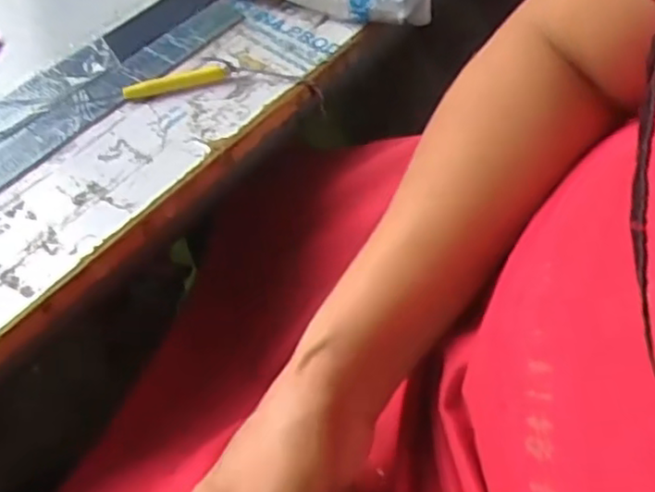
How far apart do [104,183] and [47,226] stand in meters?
0.046

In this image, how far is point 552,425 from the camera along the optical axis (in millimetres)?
264

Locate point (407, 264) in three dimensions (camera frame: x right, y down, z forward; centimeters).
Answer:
(3.9, 0.9, 33.3)

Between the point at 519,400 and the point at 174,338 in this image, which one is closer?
the point at 519,400

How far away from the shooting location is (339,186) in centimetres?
50.9

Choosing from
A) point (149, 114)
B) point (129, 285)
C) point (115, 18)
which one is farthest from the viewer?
point (115, 18)

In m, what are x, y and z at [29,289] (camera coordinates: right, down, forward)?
(-0.175, 0.025, 0.403)

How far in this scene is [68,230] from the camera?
0.427 meters

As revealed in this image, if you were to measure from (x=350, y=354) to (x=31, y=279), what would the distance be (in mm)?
209

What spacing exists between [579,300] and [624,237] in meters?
0.030

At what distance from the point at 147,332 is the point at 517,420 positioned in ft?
0.912

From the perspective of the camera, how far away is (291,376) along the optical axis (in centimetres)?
31.1

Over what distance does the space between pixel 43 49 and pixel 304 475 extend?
0.411 meters

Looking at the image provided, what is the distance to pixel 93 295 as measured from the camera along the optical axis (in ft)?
1.407

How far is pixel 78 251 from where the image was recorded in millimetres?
418

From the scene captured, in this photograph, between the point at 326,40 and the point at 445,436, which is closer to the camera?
the point at 445,436

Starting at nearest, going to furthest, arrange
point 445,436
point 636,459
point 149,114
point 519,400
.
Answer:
1. point 636,459
2. point 519,400
3. point 445,436
4. point 149,114

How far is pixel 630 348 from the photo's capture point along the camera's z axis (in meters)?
0.244

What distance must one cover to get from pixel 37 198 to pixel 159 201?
7.9 centimetres

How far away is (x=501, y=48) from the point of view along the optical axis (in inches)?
13.76

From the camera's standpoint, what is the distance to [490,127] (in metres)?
0.346

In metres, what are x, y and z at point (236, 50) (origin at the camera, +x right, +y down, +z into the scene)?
(-0.071, -0.152, 0.532)

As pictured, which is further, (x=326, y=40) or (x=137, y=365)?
(x=326, y=40)
